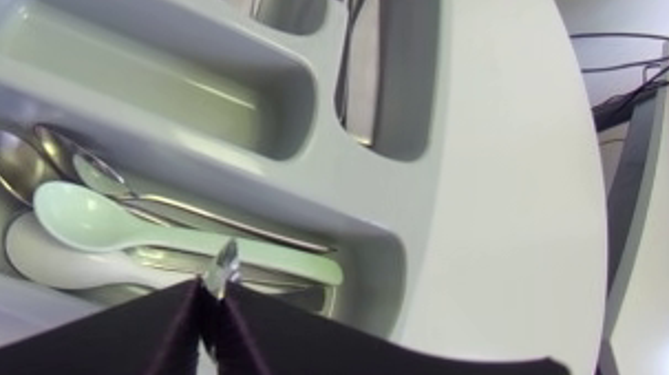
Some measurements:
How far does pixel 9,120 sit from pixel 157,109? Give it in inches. 2.4 in
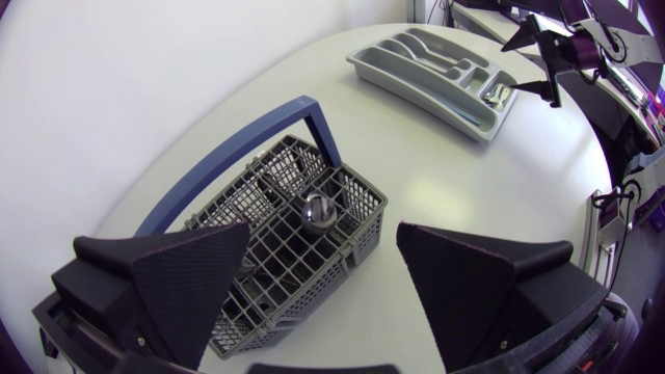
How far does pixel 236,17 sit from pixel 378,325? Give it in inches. 28.4 in
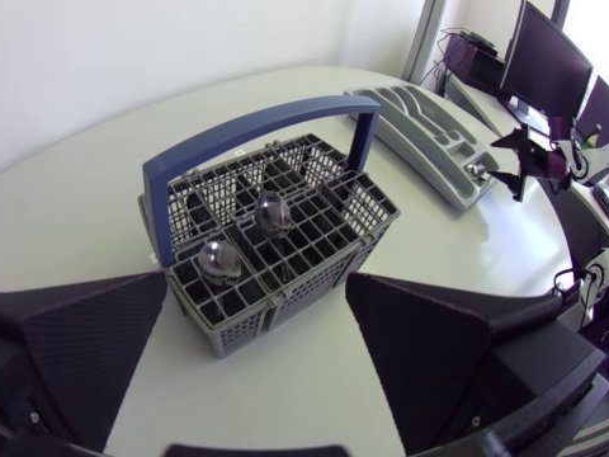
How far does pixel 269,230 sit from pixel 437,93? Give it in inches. 60.8 in
